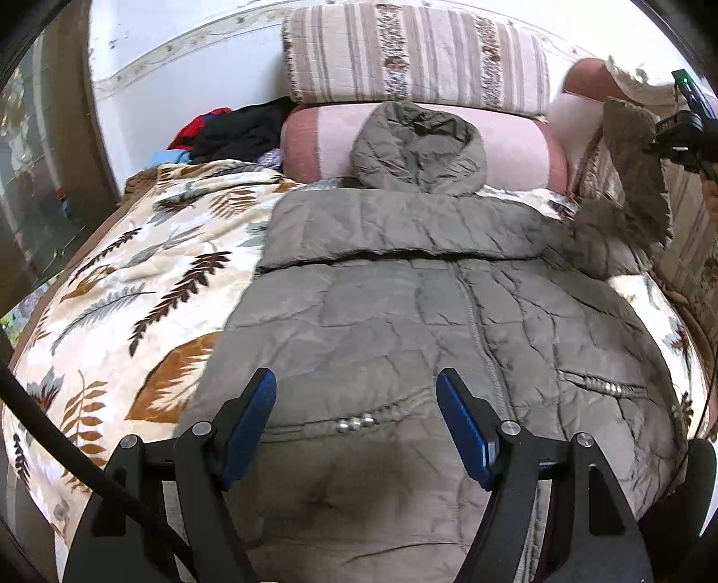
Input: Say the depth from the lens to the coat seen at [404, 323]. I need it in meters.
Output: Close to 0.253 meters.
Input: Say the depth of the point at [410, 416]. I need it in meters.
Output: Close to 0.186 meters.
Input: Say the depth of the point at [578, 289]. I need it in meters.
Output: Close to 0.284 meters.
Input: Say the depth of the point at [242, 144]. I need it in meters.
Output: Close to 0.631 meters.
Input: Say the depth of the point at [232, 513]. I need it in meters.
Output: Close to 0.133 meters.
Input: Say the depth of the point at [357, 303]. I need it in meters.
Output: Close to 0.272 meters.
